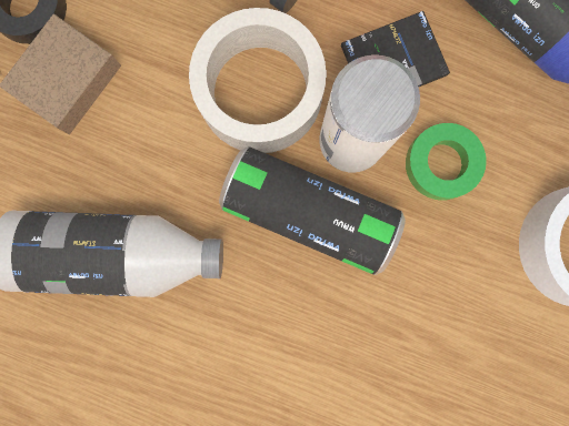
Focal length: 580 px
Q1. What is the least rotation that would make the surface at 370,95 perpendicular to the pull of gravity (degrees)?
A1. 0°

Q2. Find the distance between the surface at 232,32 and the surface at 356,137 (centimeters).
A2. 15.3 cm

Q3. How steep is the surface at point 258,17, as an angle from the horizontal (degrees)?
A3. 0°

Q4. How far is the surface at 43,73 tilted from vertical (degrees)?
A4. 90°

